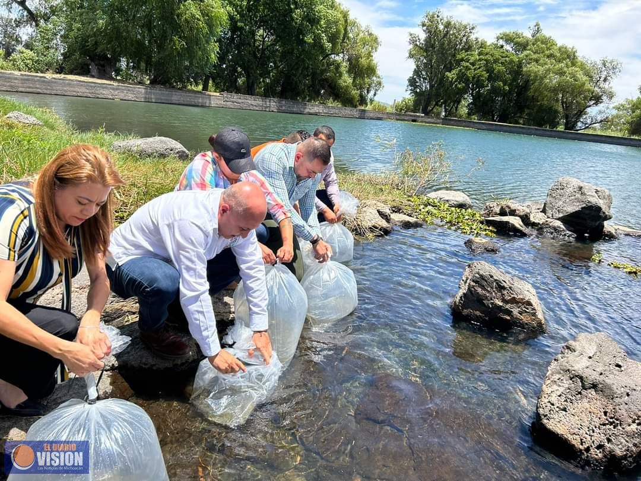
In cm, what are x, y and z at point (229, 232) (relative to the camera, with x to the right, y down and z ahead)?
(-54, -5, 258)

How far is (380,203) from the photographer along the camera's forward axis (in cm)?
920

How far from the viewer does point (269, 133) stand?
21844 millimetres

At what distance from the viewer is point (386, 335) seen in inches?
165

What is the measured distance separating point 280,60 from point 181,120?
2777cm

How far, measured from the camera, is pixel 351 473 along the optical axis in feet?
8.43

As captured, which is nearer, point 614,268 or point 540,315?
point 540,315

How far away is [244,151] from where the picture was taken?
12.0ft

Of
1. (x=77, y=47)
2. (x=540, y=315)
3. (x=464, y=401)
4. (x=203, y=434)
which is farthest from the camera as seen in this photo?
(x=77, y=47)

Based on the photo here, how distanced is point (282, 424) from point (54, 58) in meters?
38.8

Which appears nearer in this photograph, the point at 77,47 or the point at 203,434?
the point at 203,434

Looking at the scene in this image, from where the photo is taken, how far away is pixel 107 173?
6.63 ft

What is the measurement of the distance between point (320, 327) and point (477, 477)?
6.19ft

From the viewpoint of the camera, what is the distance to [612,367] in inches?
127

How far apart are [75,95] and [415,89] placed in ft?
153

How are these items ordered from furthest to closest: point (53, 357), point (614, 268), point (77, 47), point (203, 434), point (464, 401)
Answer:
point (77, 47), point (614, 268), point (464, 401), point (203, 434), point (53, 357)

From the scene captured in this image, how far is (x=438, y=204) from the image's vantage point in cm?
1021

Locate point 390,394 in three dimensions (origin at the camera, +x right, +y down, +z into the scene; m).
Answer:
(0.54, 1.18, 3.33)

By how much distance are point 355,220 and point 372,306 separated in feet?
9.24

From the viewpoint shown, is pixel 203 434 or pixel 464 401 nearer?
pixel 203 434

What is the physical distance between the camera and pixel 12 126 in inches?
338

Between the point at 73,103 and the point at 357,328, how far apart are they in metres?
24.5

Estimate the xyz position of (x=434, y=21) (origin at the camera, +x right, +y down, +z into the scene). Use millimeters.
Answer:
(15077, -28861, 57156)
